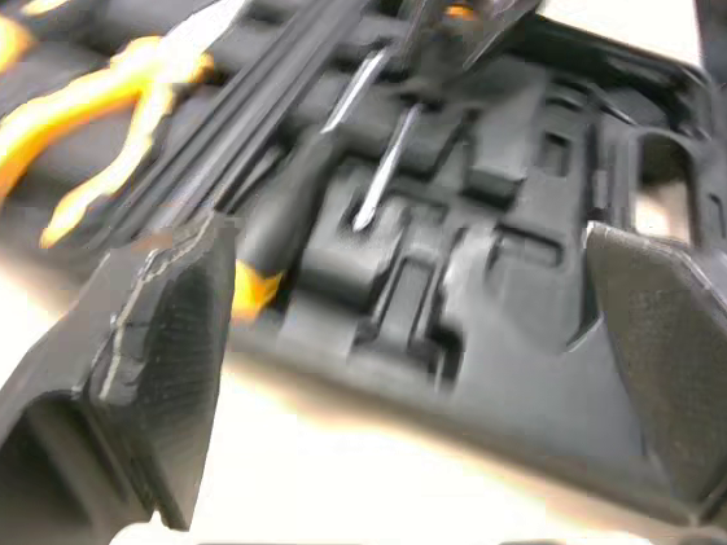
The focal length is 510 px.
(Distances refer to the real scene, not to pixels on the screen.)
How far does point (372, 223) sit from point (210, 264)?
11.1 centimetres

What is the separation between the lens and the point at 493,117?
0.226m

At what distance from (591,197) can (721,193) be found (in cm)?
6.0

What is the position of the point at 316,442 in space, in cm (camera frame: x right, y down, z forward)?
(-1.5, 5.3, 16.0)

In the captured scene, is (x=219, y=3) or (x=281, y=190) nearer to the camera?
(x=281, y=190)

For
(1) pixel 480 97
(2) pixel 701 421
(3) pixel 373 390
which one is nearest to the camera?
(2) pixel 701 421

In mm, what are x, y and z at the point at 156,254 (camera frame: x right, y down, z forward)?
(-29, -3, 72)

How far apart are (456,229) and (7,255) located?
150mm

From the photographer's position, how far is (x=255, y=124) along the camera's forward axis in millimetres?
201

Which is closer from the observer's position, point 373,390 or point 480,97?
point 373,390

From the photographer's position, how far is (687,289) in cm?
6.8

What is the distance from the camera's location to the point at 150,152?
0.623 feet

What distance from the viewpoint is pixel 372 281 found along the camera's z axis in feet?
0.552

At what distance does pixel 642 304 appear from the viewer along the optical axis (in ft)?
0.260

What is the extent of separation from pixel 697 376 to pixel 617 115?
0.219 meters

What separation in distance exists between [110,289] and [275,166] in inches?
5.58

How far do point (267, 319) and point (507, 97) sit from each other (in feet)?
0.521

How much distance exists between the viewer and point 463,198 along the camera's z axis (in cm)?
20.1

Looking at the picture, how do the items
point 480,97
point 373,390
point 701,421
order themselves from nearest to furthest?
point 701,421
point 373,390
point 480,97

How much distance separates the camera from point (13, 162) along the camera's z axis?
185 mm

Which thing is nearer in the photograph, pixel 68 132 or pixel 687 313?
pixel 687 313

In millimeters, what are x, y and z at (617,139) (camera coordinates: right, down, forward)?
(118, -62, 230)

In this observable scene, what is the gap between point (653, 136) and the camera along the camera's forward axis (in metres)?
0.229
